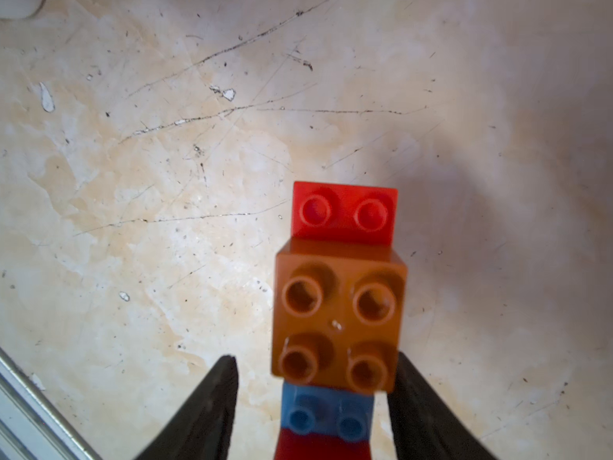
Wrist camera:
1. With image rows numbered from the top starting at zero, is the row number of the blue block at [320, 410] smaller than that of the red block at [338, 212]?
A: no B: yes
A: no
2. Sorting by position in the frame with the highest in the image listed first, which of the red block at [338, 212] or the blue block at [320, 410] comes first?
A: the blue block B: the red block
B: the red block
